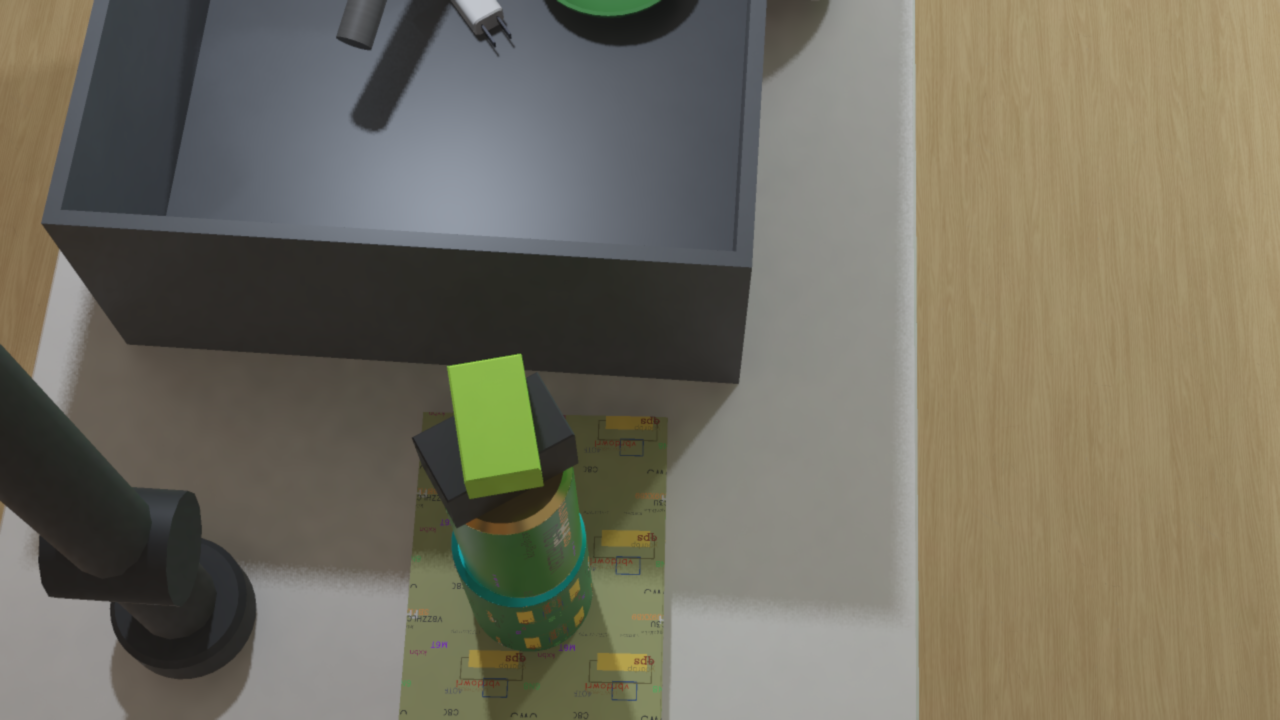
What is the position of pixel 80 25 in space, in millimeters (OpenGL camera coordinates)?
(-710, 424, -2178)

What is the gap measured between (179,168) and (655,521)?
1.353 feet

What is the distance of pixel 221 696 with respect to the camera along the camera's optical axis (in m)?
1.03

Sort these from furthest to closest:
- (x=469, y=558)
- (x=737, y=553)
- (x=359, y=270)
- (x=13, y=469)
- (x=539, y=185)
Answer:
(x=539, y=185) → (x=737, y=553) → (x=359, y=270) → (x=469, y=558) → (x=13, y=469)

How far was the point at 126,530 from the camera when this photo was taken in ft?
2.81

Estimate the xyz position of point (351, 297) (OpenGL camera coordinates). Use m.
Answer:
(-0.173, 0.037, -1.027)

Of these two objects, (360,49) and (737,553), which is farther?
(360,49)

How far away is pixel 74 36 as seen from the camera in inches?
85.52

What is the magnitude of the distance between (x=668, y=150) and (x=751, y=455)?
0.23 m

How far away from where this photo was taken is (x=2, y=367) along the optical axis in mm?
687

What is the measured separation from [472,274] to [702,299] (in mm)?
133

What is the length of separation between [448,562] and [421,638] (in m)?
0.05

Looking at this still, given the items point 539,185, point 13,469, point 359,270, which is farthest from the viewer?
point 539,185

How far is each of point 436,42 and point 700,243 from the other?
24.3 cm

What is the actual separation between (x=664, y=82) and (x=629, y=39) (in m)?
0.04

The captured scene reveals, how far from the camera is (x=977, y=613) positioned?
186.8 centimetres

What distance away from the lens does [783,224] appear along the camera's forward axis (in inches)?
45.33

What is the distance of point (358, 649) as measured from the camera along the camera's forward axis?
3.414 ft

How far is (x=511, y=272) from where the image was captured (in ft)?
3.21

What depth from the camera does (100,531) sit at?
0.83 meters

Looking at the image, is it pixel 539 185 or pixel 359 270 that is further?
pixel 539 185

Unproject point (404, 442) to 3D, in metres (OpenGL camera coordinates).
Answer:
(-0.150, -0.053, -1.093)

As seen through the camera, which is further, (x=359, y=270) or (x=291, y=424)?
(x=291, y=424)
